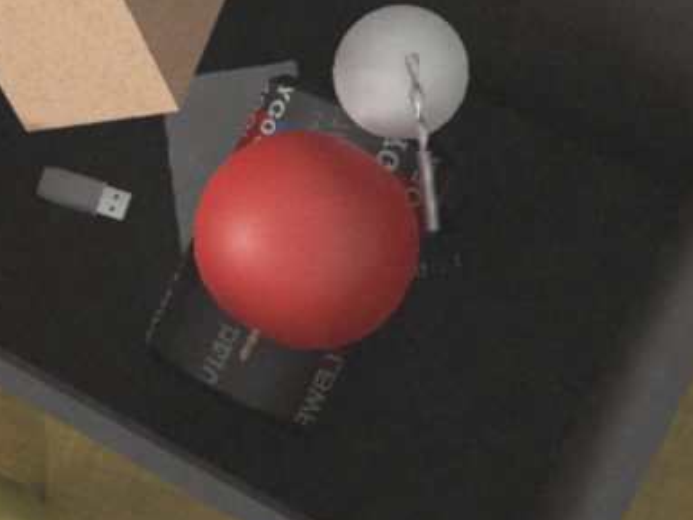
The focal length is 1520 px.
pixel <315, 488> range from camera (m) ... 0.611
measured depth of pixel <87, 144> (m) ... 0.639
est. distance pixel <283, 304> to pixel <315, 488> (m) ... 0.190
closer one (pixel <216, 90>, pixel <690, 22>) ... pixel <690, 22>
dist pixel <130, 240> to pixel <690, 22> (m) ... 0.264
